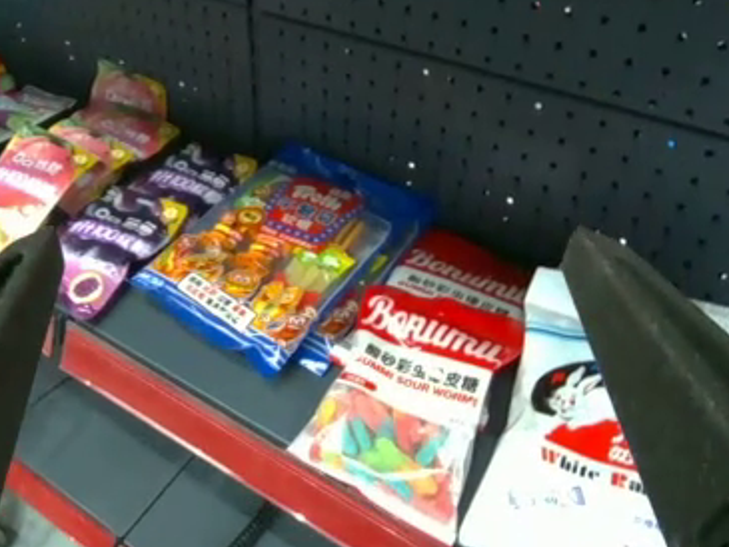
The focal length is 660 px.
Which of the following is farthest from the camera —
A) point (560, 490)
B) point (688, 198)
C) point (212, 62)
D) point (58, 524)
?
point (58, 524)

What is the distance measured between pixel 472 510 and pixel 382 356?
0.12m

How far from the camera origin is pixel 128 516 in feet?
2.74

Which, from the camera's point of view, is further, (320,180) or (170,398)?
(320,180)

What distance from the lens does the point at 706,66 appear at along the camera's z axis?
1.605 feet

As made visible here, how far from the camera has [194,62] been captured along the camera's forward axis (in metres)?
0.70

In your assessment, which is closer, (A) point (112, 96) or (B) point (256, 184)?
(B) point (256, 184)

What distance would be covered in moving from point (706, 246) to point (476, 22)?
255 mm

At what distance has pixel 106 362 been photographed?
530 millimetres

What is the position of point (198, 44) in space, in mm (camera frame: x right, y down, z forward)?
(-177, -244, 679)

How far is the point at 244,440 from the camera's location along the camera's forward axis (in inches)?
19.25

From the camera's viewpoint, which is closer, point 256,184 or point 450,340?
point 450,340

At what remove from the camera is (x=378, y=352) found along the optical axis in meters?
0.50

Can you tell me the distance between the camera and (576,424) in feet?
1.54

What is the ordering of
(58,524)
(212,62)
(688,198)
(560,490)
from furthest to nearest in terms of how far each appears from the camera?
(58,524) > (212,62) > (688,198) > (560,490)

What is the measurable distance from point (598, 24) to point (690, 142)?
11.1 centimetres

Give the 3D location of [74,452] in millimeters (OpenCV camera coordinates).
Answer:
(-416, 259, 888)

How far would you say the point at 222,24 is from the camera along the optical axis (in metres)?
0.65

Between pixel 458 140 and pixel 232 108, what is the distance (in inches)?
10.18

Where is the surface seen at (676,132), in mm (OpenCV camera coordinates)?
(226, -104, 525)

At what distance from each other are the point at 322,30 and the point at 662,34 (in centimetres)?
27.3

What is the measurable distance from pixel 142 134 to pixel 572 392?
1.724 feet

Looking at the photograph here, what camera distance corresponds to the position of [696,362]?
3.95 inches
